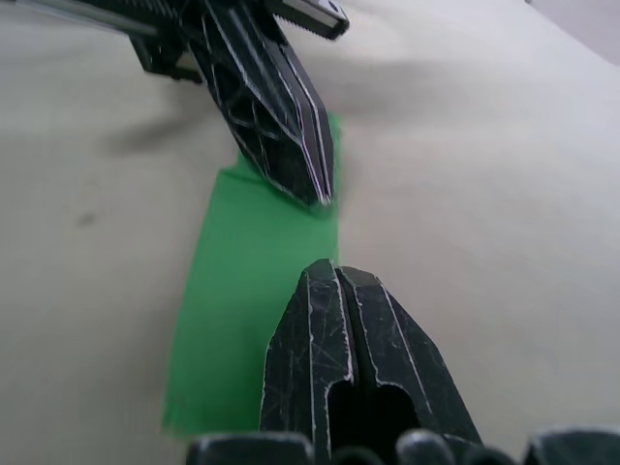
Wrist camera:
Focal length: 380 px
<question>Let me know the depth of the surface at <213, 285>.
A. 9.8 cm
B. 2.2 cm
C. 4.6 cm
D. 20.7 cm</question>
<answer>A</answer>
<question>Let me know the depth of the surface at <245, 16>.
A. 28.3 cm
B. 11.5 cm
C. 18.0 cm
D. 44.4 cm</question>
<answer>B</answer>
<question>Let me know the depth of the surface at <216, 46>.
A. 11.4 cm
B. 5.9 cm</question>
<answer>A</answer>
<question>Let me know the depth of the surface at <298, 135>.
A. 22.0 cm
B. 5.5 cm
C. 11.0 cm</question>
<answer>C</answer>
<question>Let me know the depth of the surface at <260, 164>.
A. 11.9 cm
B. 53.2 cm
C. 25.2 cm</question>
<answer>A</answer>
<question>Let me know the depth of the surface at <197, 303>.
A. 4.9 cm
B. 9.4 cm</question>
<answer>B</answer>
